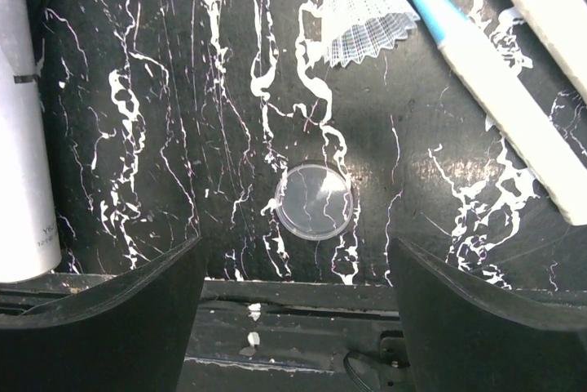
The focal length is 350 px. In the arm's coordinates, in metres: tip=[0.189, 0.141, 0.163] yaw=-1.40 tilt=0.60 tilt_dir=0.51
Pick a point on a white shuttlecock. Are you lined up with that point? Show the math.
White shuttlecock: pixel (359, 37)
Where the gripper would land if lowered straight down: (340, 170)
Offset right in the picture ≈ 0.011 m
Offset up in the picture ≈ 0.100 m
Picture right, in the arm's axes = (cos(yaw), sin(yaw)) = (cos(-1.40), sin(-1.40)) = (0.170, -0.985)
Picture up, in the arm's axes = (-sin(yaw), cos(yaw)) = (0.985, 0.170)
Move = offset right * picture right + offset up * picture up = 0.011 * (0.170, -0.985) + 0.100 * (0.985, 0.170) = (0.100, 0.006) m
Goal = tip + move = (0.189, 0.141) + (0.100, 0.006) = (0.289, 0.147) m
Distance to move = sqrt(0.100^2 + 0.006^2) = 0.100 m
Lined up (within 0.02 m)? 0.100 >= 0.02, so no
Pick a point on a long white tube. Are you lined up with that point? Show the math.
Long white tube: pixel (2, 163)
Where the gripper would land if lowered straight down: (340, 170)
Offset right in the picture ≈ -0.279 m
Offset up in the picture ≈ 0.004 m
Picture right, in the arm's axes = (cos(yaw), sin(yaw)) = (cos(-1.40), sin(-1.40)) = (0.170, -0.985)
Picture up, in the arm's axes = (-sin(yaw), cos(yaw)) = (0.985, 0.170)
Move = offset right * picture right + offset up * picture up = -0.279 * (0.170, -0.985) + 0.004 * (0.985, 0.170) = (-0.043, 0.275) m
Goal = tip + move = (0.189, 0.141) + (-0.043, 0.275) = (0.146, 0.416) m
Distance to move = sqrt((-0.043)^2 + 0.275^2) = 0.278 m
Lined up (within 0.02 m)? 0.278 >= 0.02, so no
